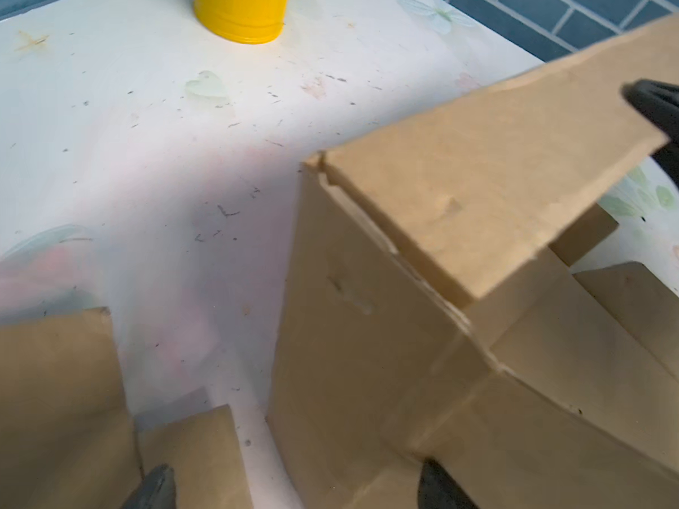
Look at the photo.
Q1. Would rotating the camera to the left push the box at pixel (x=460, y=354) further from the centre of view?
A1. Yes.

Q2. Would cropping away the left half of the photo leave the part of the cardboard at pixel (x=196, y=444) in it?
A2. No.

